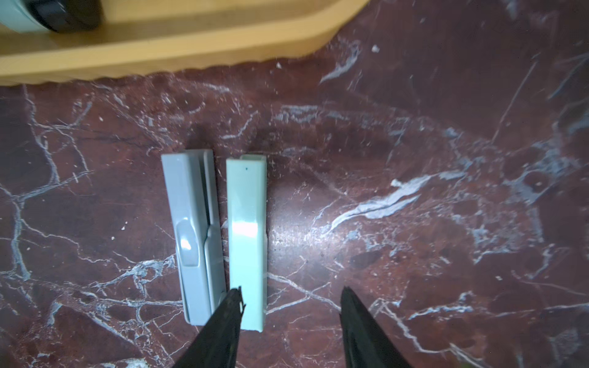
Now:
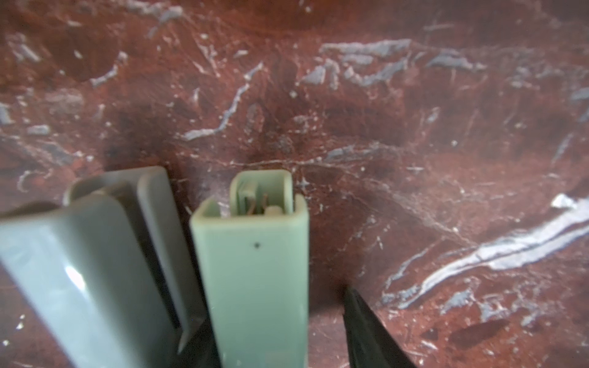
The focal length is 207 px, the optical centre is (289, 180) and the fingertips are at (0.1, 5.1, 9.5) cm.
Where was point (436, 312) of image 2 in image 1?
[340, 242]
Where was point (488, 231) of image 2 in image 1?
[361, 195]
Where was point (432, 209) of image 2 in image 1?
[332, 181]
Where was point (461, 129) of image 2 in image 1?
[342, 144]
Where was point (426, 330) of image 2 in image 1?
[336, 254]
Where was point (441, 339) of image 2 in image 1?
[345, 261]
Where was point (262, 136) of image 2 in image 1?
[255, 140]
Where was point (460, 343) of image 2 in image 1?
[356, 265]
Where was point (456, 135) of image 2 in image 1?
[340, 146]
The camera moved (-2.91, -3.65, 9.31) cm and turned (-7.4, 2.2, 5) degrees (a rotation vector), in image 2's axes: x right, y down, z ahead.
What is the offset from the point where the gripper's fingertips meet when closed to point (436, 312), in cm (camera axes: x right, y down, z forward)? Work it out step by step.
In image 1: (340, 242)
Lens distortion: small
Corrected for the turn = (340, 242) rotated by (7.4, -2.2, -5) degrees = (334, 209)
Parallax in y = 209 - 312 = -103 px
Pixels from centre = 209 - 180 = 29 px
Depth = (focal length * move down - pixels from centre * move ahead) / parallax = (207 * (-3.65) - 29 * 9.31) / (-103) = (-755.55 - 269.99) / (-103) = -1025.54 / (-103) = 10.0 cm
Right of the camera: about 7.1 cm
Down from the camera: about 5.9 cm
Offset = (right, down, depth) - fingertips = (7.1, 5.9, 10.0) - (0.1, 5.1, 9.5) = (7.0, 0.8, 0.5) cm
Between the fingers? no
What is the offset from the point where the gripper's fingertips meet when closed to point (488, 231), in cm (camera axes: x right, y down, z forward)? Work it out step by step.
In image 1: (361, 195)
Lens distortion: small
Corrected for the turn = (361, 195) rotated by (7.4, -2.2, -5) degrees = (352, 162)
Parallax in x = 352 - 488 = -136 px
Pixels from centre = 352 - 289 = 63 px
Depth = (focal length * move right - pixels from centre * move ahead) / parallax = (207 * (-2.91) - 63 * 9.31) / (-136) = (-602.37 - 586.53) / (-136) = -1188.9 / (-136) = 8.7 cm
Right of the camera: about 8.4 cm
Down from the camera: about 2.0 cm
Offset = (right, down, depth) - fingertips = (8.4, 2.0, 8.7) - (0.1, 5.1, 9.5) = (8.3, -3.1, -0.8) cm
Between the fingers? no
